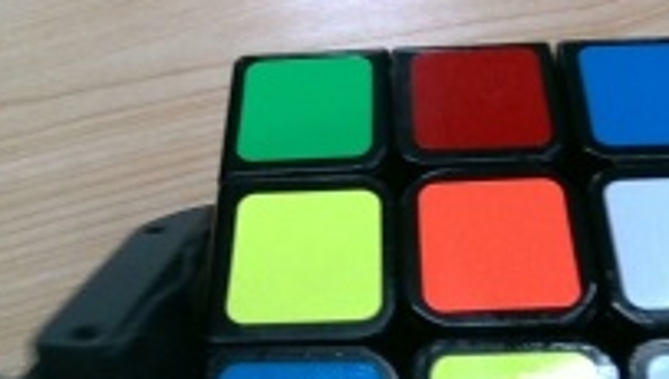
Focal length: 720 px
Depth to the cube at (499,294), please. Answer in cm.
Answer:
6.3 centimetres
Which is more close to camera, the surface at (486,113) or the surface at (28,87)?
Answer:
the surface at (486,113)
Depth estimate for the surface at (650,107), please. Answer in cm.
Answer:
7.3 centimetres
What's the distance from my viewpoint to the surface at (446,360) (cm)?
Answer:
6.1 centimetres
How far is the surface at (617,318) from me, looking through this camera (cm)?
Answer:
6.1 centimetres
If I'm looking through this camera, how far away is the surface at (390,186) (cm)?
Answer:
7.6 centimetres
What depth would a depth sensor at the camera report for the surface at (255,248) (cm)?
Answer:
7.0 centimetres
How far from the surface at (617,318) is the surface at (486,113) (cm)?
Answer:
2.5 centimetres
